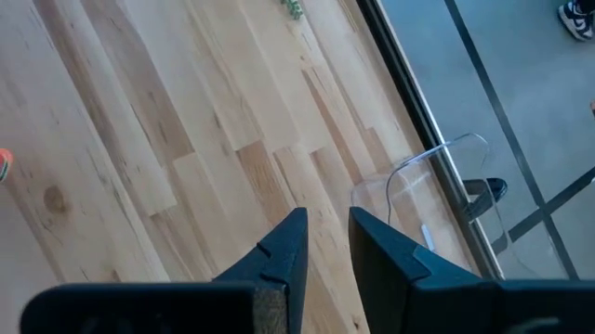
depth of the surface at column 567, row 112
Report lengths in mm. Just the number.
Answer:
1896
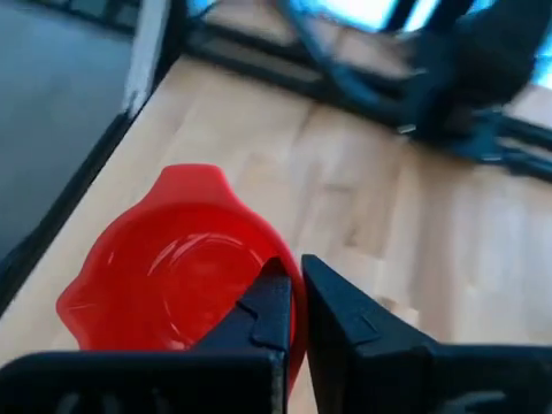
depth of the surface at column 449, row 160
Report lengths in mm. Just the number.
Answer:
479
